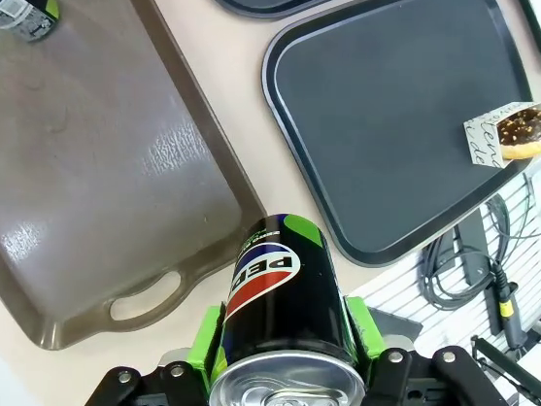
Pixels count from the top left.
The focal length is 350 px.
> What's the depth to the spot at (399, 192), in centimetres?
36.7 cm
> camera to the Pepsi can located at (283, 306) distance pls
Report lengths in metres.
0.110 m
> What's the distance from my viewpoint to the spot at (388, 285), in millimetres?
561 mm
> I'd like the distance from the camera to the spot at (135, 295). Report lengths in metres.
0.327 m
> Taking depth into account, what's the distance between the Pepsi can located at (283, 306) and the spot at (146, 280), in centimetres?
25.7 cm
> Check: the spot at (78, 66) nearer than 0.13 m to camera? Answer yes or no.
no
